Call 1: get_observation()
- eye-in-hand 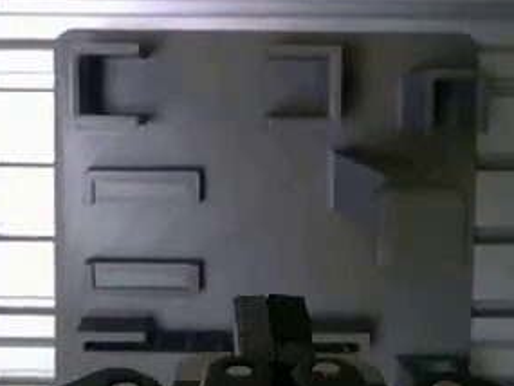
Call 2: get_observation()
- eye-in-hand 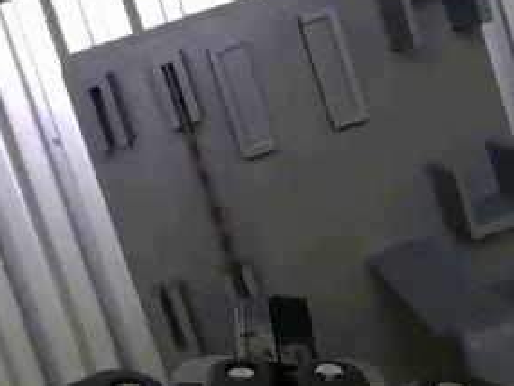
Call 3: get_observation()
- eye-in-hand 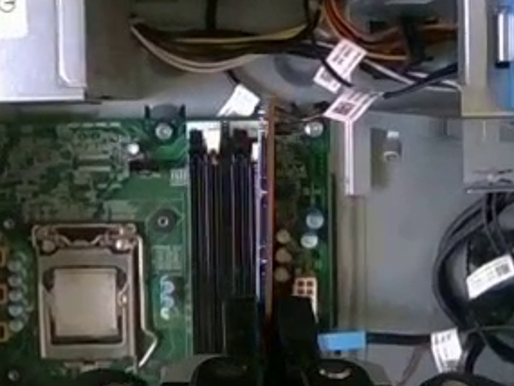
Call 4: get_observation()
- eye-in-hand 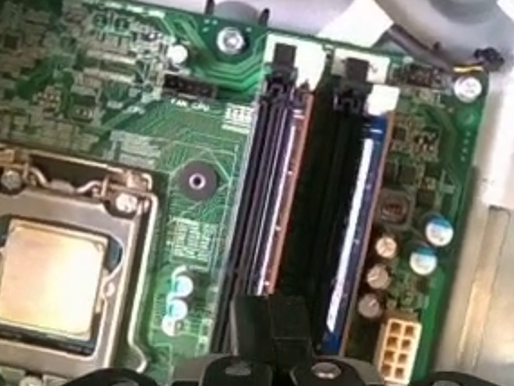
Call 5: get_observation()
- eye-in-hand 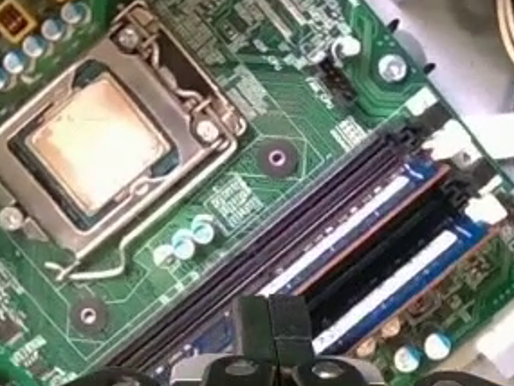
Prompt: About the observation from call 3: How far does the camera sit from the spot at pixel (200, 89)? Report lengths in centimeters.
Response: 34.9cm

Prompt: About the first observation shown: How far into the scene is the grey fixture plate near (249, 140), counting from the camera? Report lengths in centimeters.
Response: 36.4cm

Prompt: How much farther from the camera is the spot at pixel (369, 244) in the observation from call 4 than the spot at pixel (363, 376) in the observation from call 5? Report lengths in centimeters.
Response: 8.7cm

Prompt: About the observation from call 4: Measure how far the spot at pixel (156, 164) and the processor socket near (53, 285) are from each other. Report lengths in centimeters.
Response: 4.8cm

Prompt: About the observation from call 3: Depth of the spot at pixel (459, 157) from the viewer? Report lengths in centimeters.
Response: 37.1cm

